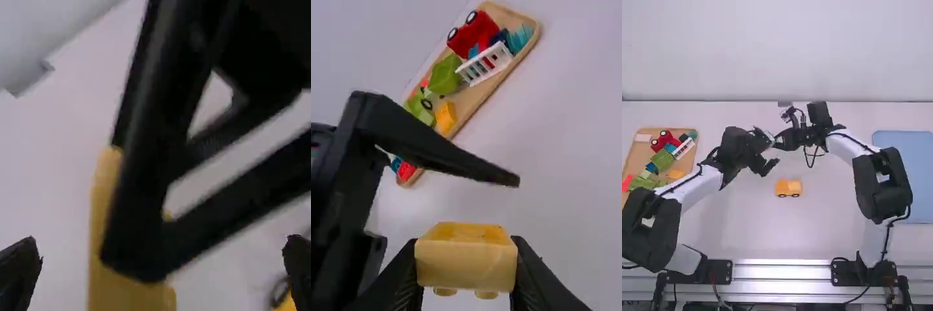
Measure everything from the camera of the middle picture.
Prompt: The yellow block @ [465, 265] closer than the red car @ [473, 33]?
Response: yes

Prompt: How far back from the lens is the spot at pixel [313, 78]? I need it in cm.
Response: 65.7

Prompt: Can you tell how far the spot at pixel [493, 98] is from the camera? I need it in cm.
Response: 41.0

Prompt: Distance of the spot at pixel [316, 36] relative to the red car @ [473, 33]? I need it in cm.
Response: 40.9

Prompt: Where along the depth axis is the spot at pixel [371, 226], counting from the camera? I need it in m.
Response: 0.544

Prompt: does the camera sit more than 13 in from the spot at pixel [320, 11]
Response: yes

